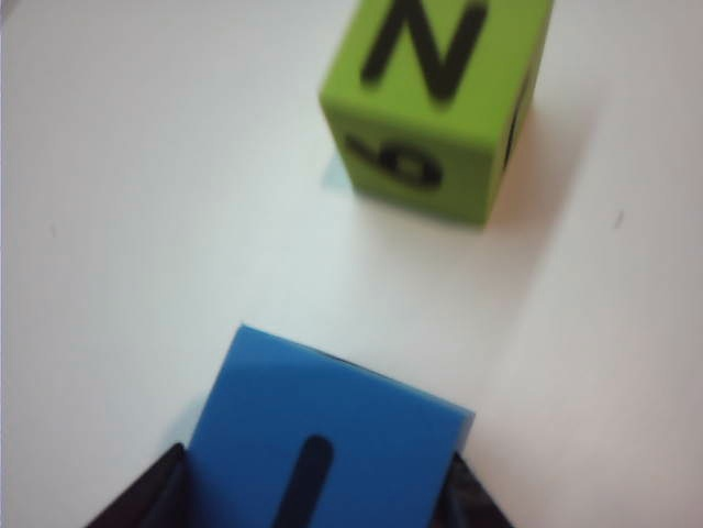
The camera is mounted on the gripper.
> Determine whether the point at (308, 28) or the point at (381, 490) is closer to the camera. Answer in a sentence.
Of the two, the point at (308, 28) and the point at (381, 490), the one nearest the camera is the point at (381, 490).
> How far away does the point at (522, 61) sit from the point where this was shot? Answer in a sentence.
The estimated depth of the point at (522, 61) from the camera is 12.4 centimetres.
> Looking at this photo, would you say the point at (247, 406) is nearer to the camera than the point at (259, 150)? (Y/N)
Y
